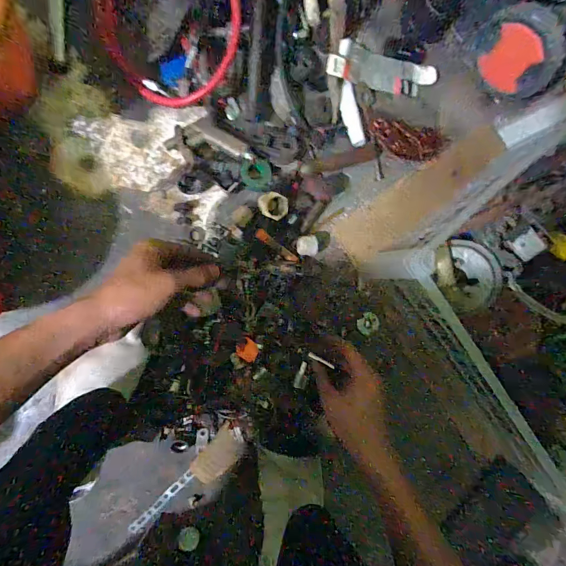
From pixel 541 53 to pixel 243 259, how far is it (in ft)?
1.616

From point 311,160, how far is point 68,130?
335 millimetres

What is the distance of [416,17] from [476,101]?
154 millimetres

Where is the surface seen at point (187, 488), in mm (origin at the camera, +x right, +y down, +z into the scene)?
(-142, 305, 501)

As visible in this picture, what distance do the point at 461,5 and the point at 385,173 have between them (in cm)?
24.1

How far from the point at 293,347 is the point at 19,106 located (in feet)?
1.498

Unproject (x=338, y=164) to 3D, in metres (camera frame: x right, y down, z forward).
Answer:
(0.083, -0.177, 0.522)

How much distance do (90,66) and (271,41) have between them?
0.810ft

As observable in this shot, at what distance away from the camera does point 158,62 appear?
1.534ft

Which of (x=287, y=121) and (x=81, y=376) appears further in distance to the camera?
(x=287, y=121)

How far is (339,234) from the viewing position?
53.2cm

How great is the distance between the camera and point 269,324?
0.488 meters

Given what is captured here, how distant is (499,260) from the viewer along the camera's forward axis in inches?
17.87

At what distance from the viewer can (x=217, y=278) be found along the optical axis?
48.2 cm

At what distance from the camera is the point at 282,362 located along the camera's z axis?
488mm

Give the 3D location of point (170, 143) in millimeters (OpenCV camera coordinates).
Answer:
(-156, -193, 475)

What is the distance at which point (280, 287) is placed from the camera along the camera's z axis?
0.493 metres

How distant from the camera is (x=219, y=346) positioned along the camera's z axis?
0.490m

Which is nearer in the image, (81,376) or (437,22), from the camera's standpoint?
(81,376)

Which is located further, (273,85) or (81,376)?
(273,85)

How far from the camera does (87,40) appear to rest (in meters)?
0.453
